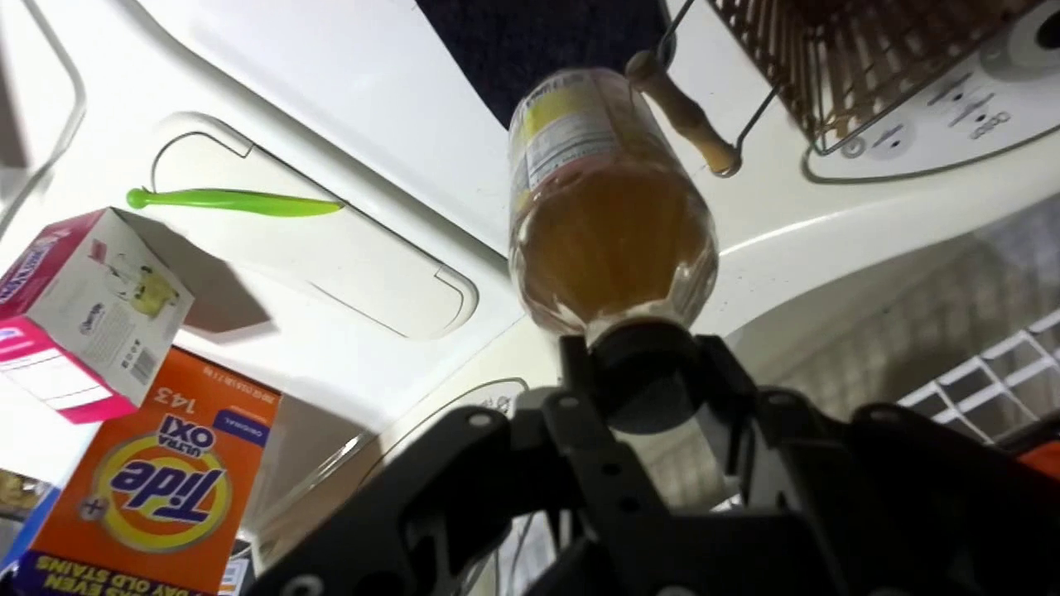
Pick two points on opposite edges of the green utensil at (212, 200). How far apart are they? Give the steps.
Physical size ≈ 19.1 cm
Opposite edges: (127, 195), (343, 208)
Size in pixels = √((343 − 127)² + (208 − 195)²) = 216 px
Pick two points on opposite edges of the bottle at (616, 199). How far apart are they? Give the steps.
Physical size ≈ 6.1 cm
Opposite edges: (509, 216), (695, 188)
Size in pixels = √((695 − 509)² + (216 − 188)²) = 188 px
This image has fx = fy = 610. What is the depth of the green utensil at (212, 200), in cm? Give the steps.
Distance from the camera = focal length × physical size / size in pixels = 610 × 19.1 / 216 = 53.9 cm
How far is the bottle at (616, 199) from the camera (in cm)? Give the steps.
Distance from the camera = focal length × physical size / size in pixels = 610 × 6.1 / 188 = 19.8 cm
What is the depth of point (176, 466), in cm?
60.4
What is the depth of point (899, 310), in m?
0.732
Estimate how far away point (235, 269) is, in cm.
61.4
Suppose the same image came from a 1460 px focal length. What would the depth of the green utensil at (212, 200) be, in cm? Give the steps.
Distance from the camera = focal length × physical size / size in pixels = 1460 × 19.1 / 216 = 129.1 cm
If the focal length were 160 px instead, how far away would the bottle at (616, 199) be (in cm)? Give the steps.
Distance from the camera = focal length × physical size / size in pixels = 160 × 6.1 / 188 = 5.2 cm
